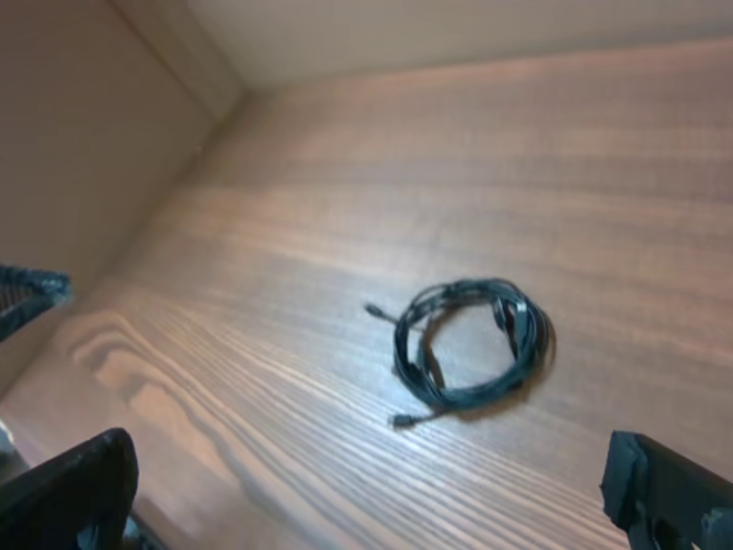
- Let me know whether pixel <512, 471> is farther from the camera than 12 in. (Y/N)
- Y
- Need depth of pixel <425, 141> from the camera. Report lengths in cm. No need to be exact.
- Close to 69 cm.
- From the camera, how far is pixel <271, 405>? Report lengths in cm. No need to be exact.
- Estimated at 55 cm.
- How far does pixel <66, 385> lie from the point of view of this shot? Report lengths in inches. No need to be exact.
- Somewhere near 31 in.
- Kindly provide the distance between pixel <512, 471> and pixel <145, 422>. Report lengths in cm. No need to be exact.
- It comes to 47 cm.
